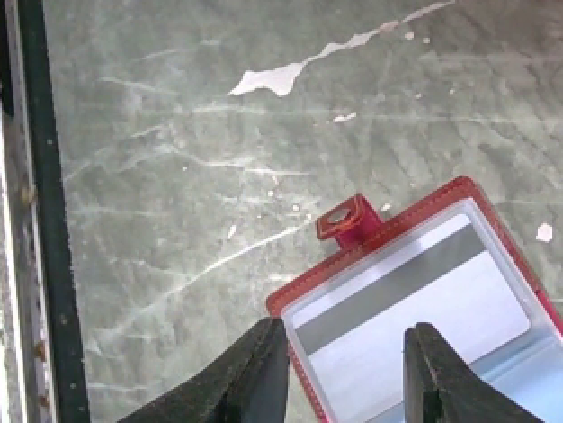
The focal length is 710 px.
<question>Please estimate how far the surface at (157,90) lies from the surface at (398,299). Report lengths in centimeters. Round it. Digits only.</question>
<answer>17</answer>
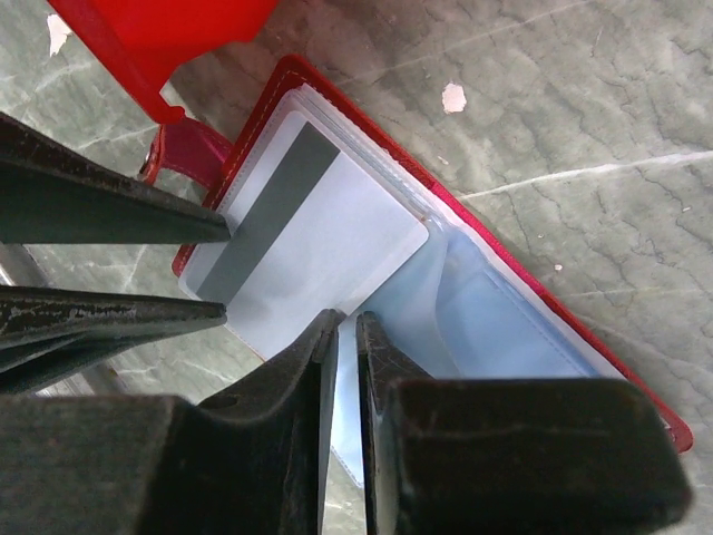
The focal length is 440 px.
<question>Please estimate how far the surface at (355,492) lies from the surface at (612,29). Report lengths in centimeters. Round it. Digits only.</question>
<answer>19</answer>
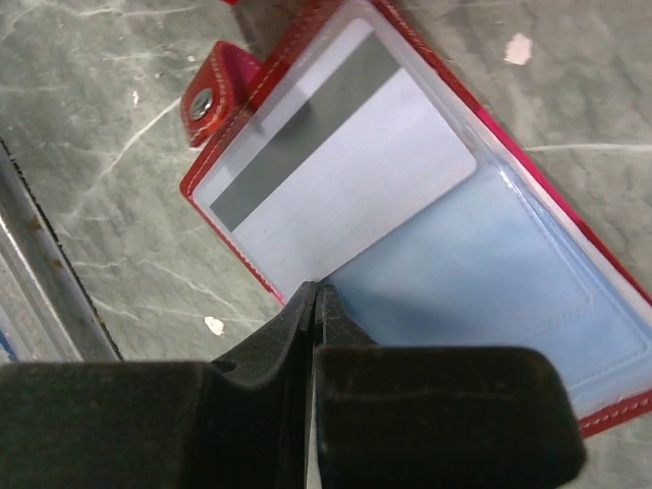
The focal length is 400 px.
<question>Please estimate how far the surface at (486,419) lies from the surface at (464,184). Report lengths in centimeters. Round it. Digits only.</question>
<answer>10</answer>
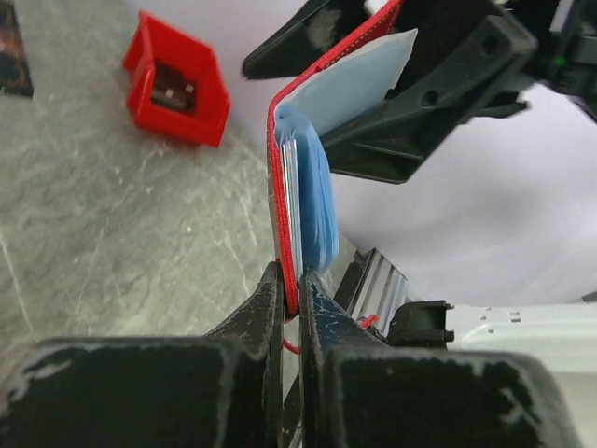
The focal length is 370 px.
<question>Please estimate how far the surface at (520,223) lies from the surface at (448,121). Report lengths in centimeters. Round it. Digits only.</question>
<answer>48</answer>
